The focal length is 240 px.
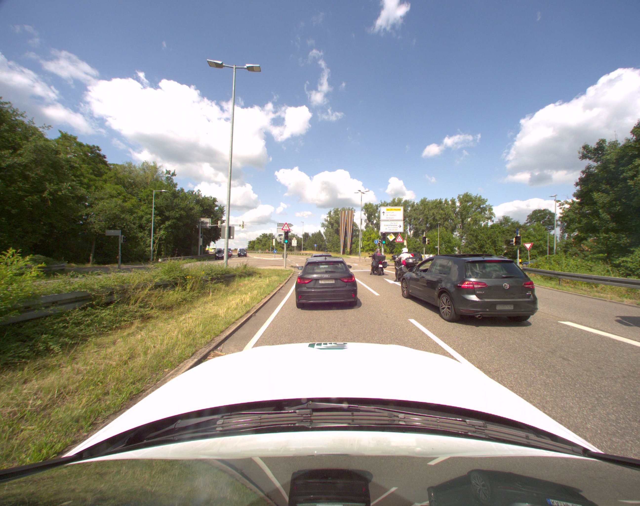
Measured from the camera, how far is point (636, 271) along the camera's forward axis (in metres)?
13.5

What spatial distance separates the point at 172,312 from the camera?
16.8 feet

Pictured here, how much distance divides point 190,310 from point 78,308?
1953mm

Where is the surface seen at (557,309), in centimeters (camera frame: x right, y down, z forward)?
(627, 154, 644)

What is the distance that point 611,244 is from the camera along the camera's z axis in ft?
56.5

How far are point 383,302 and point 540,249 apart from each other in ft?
271

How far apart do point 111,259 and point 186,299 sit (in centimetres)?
2596

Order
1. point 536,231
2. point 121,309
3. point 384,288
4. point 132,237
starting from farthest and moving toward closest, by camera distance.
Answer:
point 536,231, point 132,237, point 384,288, point 121,309

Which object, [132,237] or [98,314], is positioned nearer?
[98,314]

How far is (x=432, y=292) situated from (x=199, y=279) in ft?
21.6

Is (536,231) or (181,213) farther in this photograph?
(536,231)

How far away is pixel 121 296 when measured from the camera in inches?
191

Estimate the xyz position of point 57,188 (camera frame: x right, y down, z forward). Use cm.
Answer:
(-1620, -379, 1451)

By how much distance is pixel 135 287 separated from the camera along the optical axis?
16.5 feet

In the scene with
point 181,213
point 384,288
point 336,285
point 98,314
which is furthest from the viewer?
point 181,213

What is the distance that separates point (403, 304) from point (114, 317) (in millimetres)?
6461

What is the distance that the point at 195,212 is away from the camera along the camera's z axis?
34.3m

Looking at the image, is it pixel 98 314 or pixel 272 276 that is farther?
pixel 272 276

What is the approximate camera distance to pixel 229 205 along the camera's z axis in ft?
36.5

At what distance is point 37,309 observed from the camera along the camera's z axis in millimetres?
3463

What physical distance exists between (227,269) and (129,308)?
5.71 m

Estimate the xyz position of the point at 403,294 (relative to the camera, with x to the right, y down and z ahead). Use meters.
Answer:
(2.66, 1.42, 8.09)

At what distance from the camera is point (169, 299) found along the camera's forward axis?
5376 millimetres
